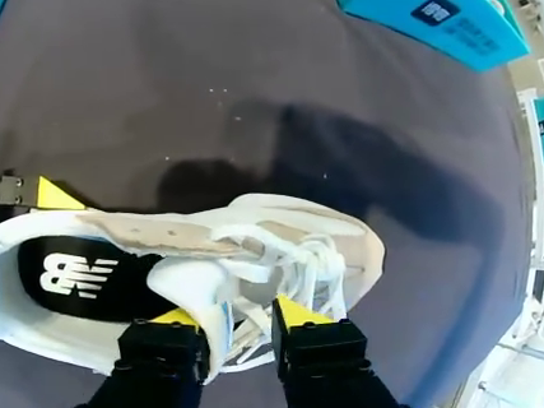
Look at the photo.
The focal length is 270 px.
depth from camera for the point at x=283, y=399
In metres, please. Leave out the unit.

0.226

Distance to the point at x=277, y=14 exceeds distance to the point at x=18, y=254 by how much (metres)? Leave out the unit.

0.105

the depth at the point at x=405, y=153 (metres)? Leave out the unit.

0.273

Between the point at x=277, y=14 and the point at x=283, y=399, what's the distance (metres)? Leave out the unit.

0.393

does the point at x=354, y=385 sit further than 0.2 metres away from the lens

No

what depth is the point at x=219, y=87 at
In metres, please. Leave out the unit.

0.204

